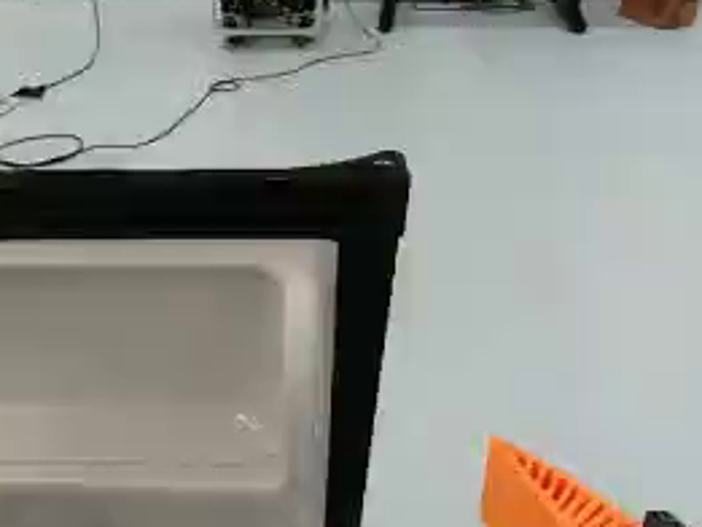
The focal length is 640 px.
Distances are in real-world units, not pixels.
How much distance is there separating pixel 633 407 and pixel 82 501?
3.942ft

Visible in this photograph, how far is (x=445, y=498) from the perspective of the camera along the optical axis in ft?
3.664

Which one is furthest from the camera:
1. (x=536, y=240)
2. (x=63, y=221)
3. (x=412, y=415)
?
(x=536, y=240)

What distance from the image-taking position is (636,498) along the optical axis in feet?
3.820

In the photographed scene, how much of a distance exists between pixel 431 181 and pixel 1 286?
1782mm

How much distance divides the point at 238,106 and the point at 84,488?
227.3cm

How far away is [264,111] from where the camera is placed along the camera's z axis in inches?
97.12

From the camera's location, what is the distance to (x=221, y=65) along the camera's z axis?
286.5cm

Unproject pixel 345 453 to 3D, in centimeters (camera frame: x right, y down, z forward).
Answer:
(-0.5, 13.5, 45.3)

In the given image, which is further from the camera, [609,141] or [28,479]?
[609,141]

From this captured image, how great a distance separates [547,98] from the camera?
2617 mm

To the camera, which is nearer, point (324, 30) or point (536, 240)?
point (536, 240)

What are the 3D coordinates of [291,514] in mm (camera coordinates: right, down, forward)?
(-38, 163, 405)

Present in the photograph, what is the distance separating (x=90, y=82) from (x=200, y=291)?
267.3 cm

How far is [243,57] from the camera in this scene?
116.33 inches

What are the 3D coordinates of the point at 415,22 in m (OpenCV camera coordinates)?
(0.295, -1.186, 3.386)

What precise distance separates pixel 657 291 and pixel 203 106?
1681mm

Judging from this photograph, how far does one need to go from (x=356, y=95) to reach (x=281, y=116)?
34.8 cm

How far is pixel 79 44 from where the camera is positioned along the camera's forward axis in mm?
3099

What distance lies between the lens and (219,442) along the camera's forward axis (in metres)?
0.403

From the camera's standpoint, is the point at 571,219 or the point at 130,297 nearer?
the point at 130,297

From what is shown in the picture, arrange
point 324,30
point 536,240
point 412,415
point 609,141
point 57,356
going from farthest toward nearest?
1. point 324,30
2. point 609,141
3. point 536,240
4. point 412,415
5. point 57,356

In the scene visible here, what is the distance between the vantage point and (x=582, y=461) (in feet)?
4.001
